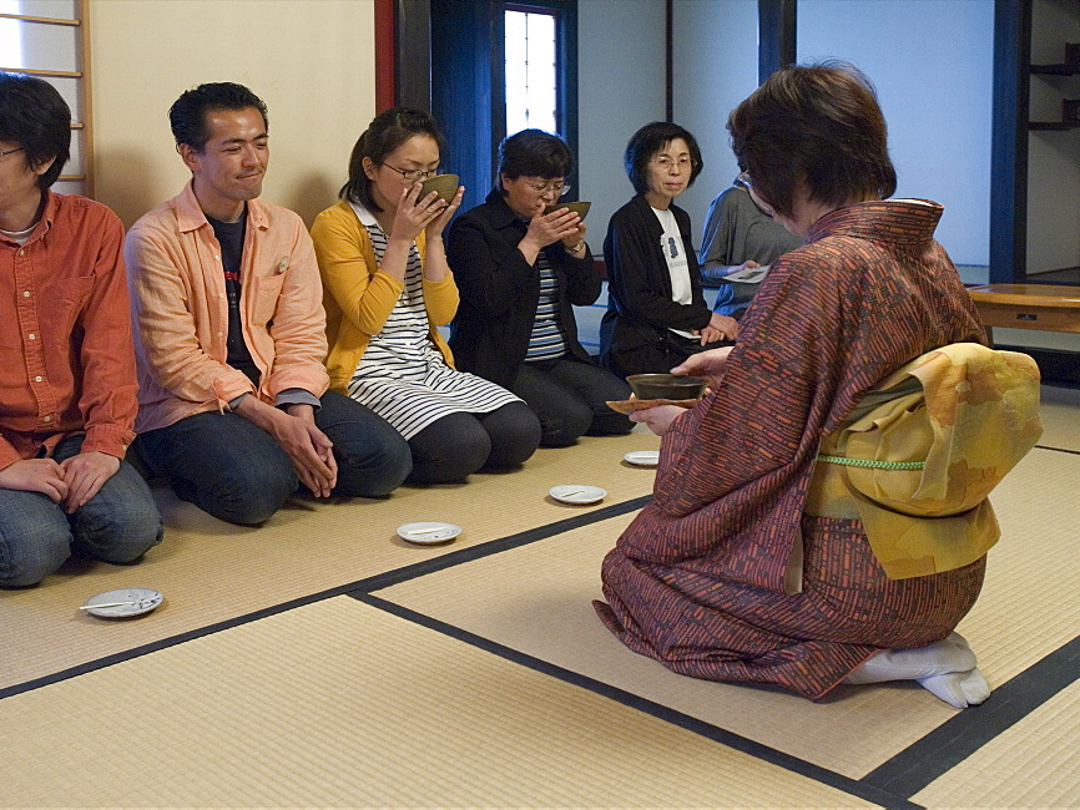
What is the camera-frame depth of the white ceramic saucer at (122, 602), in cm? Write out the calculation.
Edge pixels: (80, 608), (164, 599)
Actual span across the line of sight ≈ 16.7 cm
Span in the image = √((164 - 80)² + (608 - 599)²) = 84 px
Focal length ≈ 1190 px
Depth = focal length · actual span / span in the image = 1190 · 16.7 / 84 = 236.6 cm
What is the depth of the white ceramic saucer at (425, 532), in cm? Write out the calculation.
Edge pixels: (396, 533), (460, 533)
Actual span across the line of sight ≈ 15.3 cm
Span in the image = 460 - 396 = 64 px
Depth = focal length · actual span / span in the image = 1190 · 15.3 / 64 = 284.5 cm
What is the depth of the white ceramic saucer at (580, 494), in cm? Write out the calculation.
Edge pixels: (548, 495), (606, 495)
Actual span across the line of sight ≈ 15.5 cm
Span in the image = 606 - 548 = 58 px
Depth = focal length · actual span / span in the image = 1190 · 15.5 / 58 = 318.0 cm
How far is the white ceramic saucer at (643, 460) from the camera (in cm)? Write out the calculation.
Edge pixels: (622, 459), (658, 459)
Actual span across the line of sight ≈ 10.9 cm
Span in the image = 658 - 622 = 36 px
Depth = focal length · actual span / span in the image = 1190 · 10.9 / 36 = 360.3 cm
